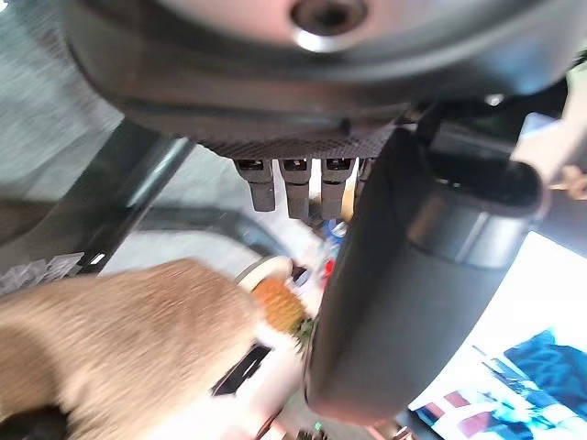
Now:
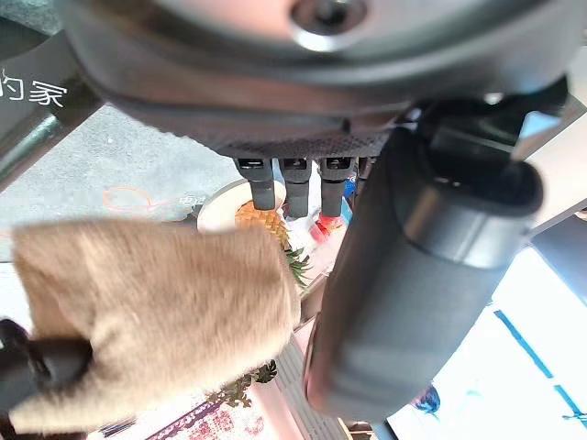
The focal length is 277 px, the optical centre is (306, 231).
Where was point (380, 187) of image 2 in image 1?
on the gripper
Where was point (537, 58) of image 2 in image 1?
on the gripper
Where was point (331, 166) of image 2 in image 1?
on the gripper
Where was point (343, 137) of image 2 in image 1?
on the gripper
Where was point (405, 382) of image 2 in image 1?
on the gripper
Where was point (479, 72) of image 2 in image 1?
on the gripper
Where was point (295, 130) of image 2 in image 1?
on the gripper
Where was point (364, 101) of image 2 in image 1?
on the gripper
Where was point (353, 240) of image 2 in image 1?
on the gripper
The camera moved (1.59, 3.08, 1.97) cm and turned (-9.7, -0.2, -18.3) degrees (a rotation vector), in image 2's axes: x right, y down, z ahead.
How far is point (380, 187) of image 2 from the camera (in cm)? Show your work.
Match in image 1: it moves with the camera, so can't triangulate
Depth: about 6.3 cm
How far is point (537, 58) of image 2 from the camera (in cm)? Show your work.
Match in image 1: it moves with the camera, so can't triangulate
Depth: about 4.6 cm
